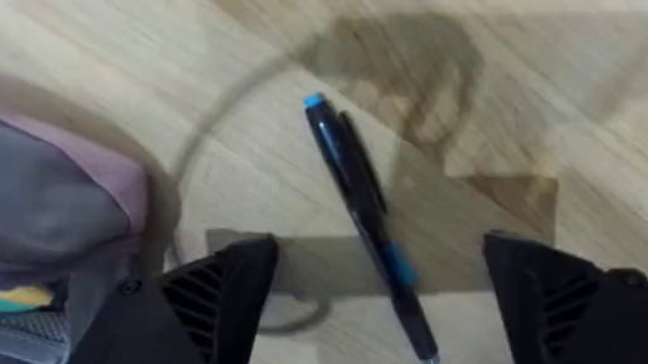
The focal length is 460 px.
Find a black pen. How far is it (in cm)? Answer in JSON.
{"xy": [337, 137], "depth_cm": 18.2}
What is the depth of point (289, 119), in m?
0.19
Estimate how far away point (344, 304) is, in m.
0.22
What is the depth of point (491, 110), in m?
0.19
